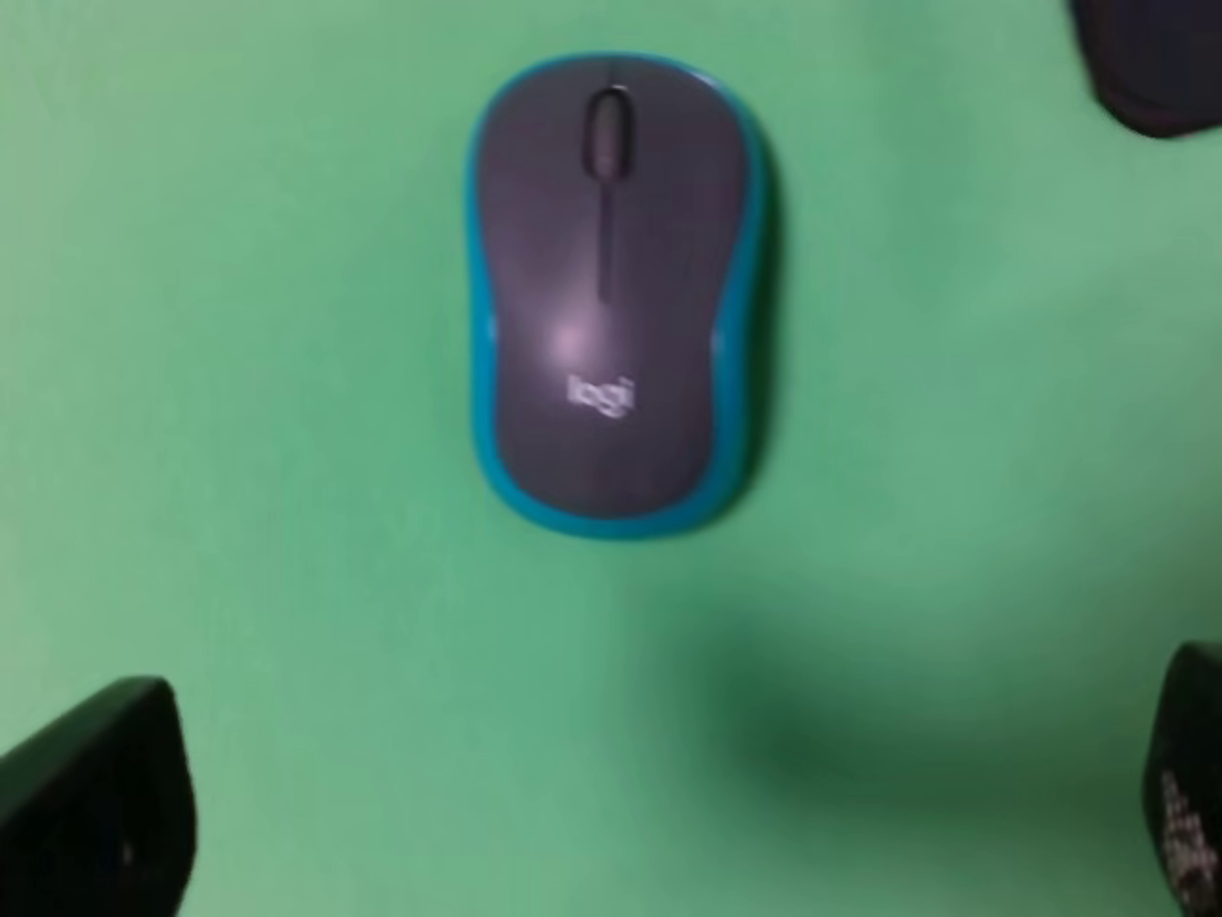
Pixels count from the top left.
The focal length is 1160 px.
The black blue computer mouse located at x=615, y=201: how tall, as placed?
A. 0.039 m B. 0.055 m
A.
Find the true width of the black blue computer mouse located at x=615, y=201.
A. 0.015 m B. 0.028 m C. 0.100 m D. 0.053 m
D.
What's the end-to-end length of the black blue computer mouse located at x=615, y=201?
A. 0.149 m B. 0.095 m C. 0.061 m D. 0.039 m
B.
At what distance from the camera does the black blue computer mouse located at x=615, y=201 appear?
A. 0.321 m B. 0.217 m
B.
